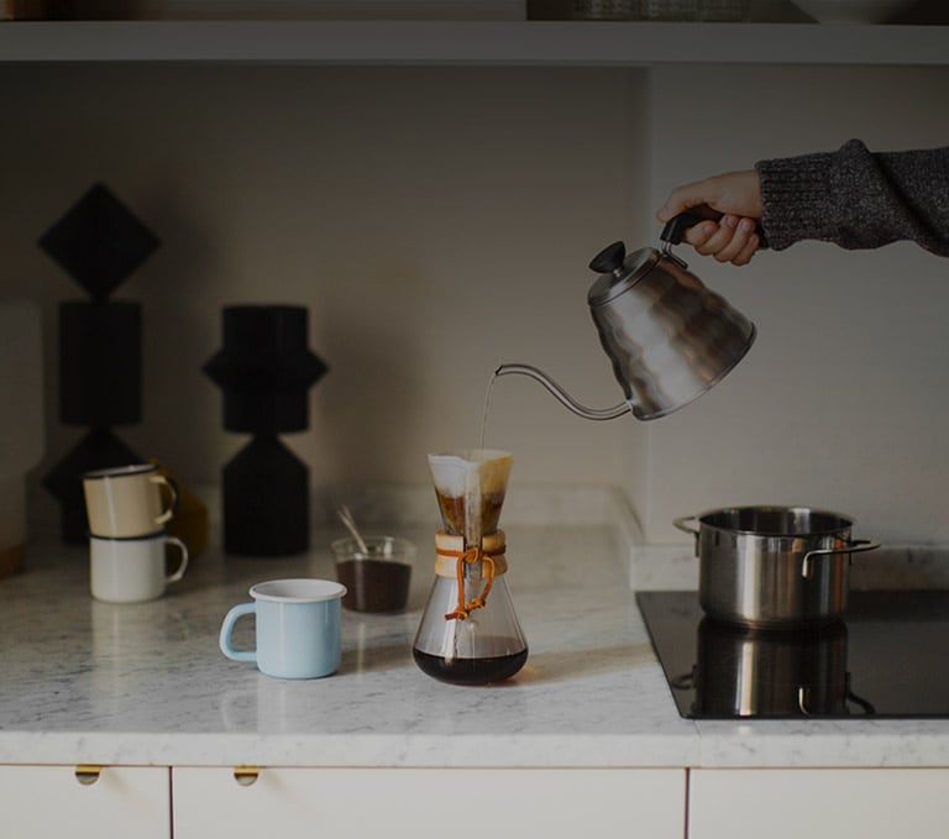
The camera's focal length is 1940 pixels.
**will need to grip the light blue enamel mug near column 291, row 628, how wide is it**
0.09 metres

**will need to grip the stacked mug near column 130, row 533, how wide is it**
0.09 metres

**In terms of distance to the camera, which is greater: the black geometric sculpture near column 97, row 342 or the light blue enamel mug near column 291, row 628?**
the black geometric sculpture

